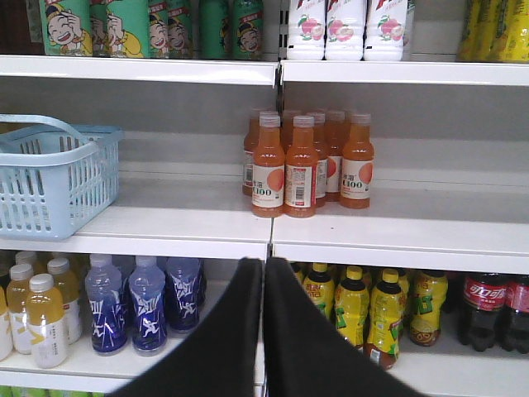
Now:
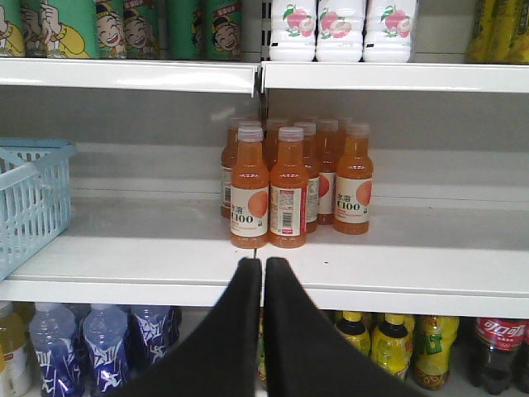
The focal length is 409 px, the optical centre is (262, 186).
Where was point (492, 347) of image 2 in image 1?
[477, 308]
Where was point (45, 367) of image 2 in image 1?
[97, 315]
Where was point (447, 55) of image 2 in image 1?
[441, 56]
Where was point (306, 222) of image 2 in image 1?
[315, 196]
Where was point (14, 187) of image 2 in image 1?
[82, 160]
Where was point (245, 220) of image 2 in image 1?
[265, 193]
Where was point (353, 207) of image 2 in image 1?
[356, 185]
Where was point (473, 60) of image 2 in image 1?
[461, 60]
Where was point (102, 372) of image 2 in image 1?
[144, 320]
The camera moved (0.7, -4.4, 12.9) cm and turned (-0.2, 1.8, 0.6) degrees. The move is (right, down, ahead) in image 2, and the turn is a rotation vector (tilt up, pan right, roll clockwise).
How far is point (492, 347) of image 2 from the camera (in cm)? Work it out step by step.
Same point in image 1: (477, 308)
Lens distortion: small
With the camera's turn undone = (477, 308) rotated by (0.2, -1.8, -0.6) degrees = (462, 302)
Parallax in y = 302 − 347 = -45 px
Pixels from centre = 302 − 186 = 116 px
Depth = (focal length × move down − pixels from centre × move ahead) ÷ parallax = (409 × (-4.4) − 116 × 12.9) ÷ (-45) = (-1799.6 − 1496.4) ÷ (-45) = -3296 ÷ (-45) = 73.2 cm
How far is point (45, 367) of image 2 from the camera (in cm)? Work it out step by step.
Same point in image 1: (97, 315)
Lens distortion: small
With the camera's turn undone = (97, 315) rotated by (0.2, -1.8, -0.6) degrees = (83, 317)
Parallax in y = 317 − 367 = -50 px
Pixels from centre = 317 − 186 = 131 px
Depth = (focal length × move down − pixels from centre × move ahead) ÷ parallax = (409 × (-4.4) − 131 × 12.9) ÷ (-50) = (-1799.6 − 1689.9) ÷ (-50) = -3489.5 ÷ (-50) = 69.8 cm
